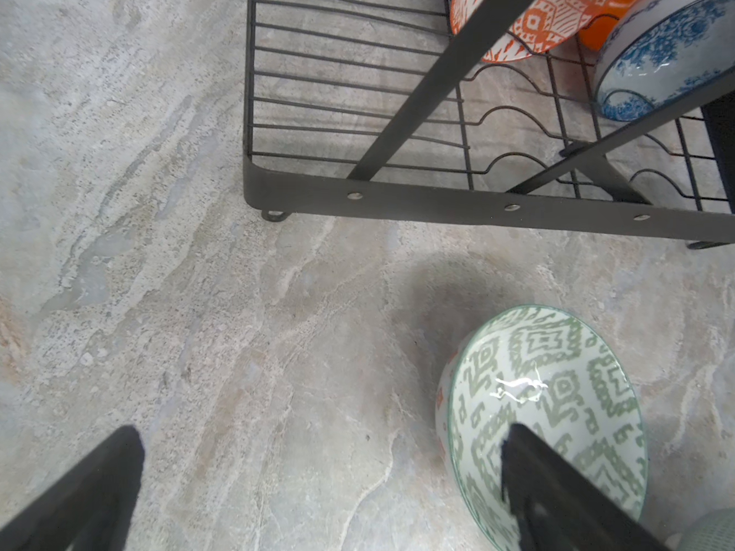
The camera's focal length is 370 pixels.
**Question:** What's the approach-axis offset to the green-and-white patterned bowl at <536, 371> from the fingertips?
**Answer:** 10.9 cm

**Question:** In the photo, does the green-and-white patterned bowl at <536, 371> appear to the left of the hand? Answer yes or no.
**Answer:** No

**Question:** is the blue-and-white floral bowl at <709, 19> more right than the gripper fingers
Answer yes or no.
**Answer:** Yes

**Question:** How much distance separates the camera from the blue-and-white floral bowl at <709, 19>?
**Answer:** 28.3 cm

